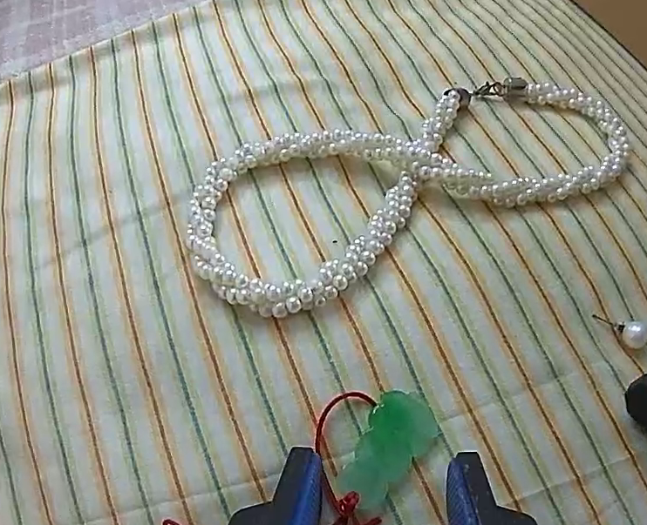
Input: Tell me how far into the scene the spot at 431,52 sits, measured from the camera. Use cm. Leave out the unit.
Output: 20.6
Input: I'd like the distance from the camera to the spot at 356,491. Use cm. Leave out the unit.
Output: 11.5
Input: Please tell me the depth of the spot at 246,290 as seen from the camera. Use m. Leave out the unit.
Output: 0.139
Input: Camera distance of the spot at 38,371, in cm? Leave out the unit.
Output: 13.1
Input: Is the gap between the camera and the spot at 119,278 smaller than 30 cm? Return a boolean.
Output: True
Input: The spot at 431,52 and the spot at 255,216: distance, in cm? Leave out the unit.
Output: 10.6
